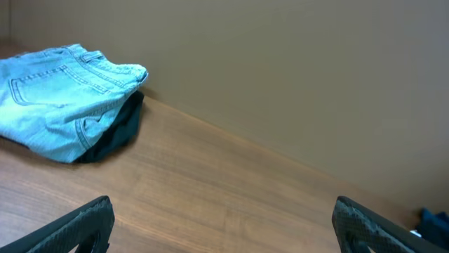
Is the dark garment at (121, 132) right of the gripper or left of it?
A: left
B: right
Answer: A
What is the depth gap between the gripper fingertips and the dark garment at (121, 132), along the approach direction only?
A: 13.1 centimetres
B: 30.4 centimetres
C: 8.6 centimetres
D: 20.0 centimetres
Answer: B
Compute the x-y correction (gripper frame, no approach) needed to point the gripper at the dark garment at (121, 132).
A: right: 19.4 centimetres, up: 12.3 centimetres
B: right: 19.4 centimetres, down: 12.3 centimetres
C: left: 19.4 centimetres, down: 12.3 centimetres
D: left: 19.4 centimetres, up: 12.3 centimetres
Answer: C
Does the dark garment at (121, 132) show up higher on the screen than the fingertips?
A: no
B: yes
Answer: B
